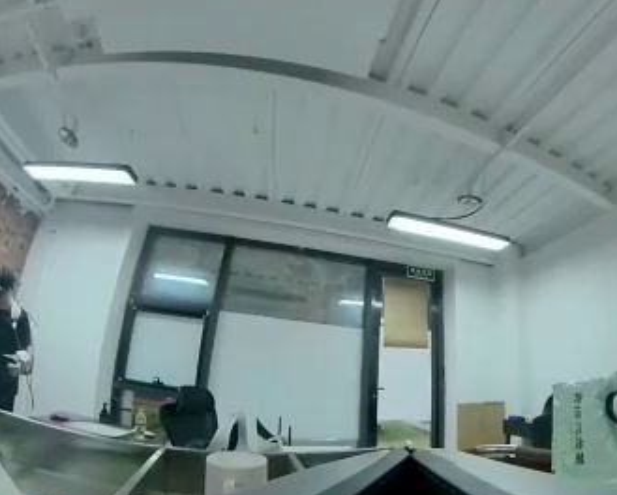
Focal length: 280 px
For this image, determine the depth of the spot at (299, 197). Use m. Tell me briefly.
3.03 m or so.
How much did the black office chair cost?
I can't tell the chair's price from a photo.
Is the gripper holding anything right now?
Nothing that I can see
So how far away from us is the spot seen at (593, 432) in this picture (m)? Tell me briefly.
Depth: 0.10 m.
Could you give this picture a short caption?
Office with a white beamed ceiling
How far away does the spot at (604, 70) sit from the point where this was shot (m)? Tell me briefly.
I'd estimate 1.03 m.
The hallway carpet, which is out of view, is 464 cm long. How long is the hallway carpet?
464 cm
